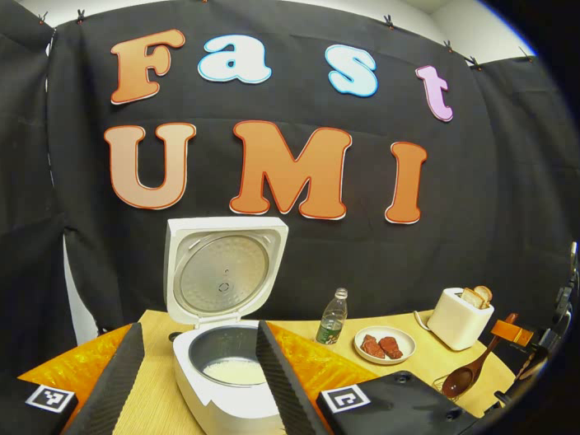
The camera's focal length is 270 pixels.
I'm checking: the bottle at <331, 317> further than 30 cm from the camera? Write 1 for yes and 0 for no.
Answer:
1
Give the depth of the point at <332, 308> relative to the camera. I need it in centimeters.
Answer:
62.8
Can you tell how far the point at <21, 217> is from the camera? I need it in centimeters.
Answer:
46.7
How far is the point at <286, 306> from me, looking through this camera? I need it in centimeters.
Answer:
88.1
